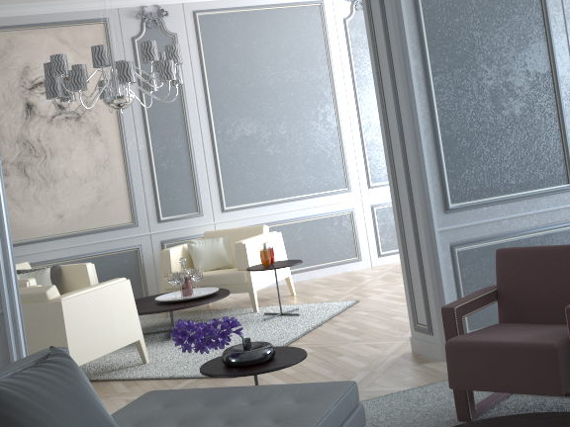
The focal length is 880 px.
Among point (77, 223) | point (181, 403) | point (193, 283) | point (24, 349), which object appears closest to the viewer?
point (181, 403)

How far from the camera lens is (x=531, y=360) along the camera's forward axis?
317 cm

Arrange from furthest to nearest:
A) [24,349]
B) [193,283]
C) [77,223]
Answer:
[77,223] > [193,283] > [24,349]

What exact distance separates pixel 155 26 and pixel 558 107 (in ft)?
13.4

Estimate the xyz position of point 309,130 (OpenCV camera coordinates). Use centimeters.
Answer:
(23, -77, 819)

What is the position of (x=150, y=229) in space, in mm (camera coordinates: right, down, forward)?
(-1173, 141, 7683)

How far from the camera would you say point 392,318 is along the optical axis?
582 cm

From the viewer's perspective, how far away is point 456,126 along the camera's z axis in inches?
179

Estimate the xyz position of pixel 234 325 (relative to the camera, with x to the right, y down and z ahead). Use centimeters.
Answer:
(-19, 42, 331)

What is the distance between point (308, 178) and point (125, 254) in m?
1.83

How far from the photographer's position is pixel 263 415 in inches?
108

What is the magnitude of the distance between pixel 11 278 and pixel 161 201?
3923 millimetres

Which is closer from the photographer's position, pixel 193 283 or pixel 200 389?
pixel 200 389

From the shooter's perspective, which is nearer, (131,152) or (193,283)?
(193,283)

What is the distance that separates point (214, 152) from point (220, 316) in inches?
68.0

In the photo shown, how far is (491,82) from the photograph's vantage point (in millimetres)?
4627

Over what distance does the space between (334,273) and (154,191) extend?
6.15 feet

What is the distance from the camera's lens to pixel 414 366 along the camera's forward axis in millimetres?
4534

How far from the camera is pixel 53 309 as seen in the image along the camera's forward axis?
192 inches

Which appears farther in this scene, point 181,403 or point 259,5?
point 259,5

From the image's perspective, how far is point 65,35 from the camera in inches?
292

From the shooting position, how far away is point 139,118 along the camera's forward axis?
763 cm

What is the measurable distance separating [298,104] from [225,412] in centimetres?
559
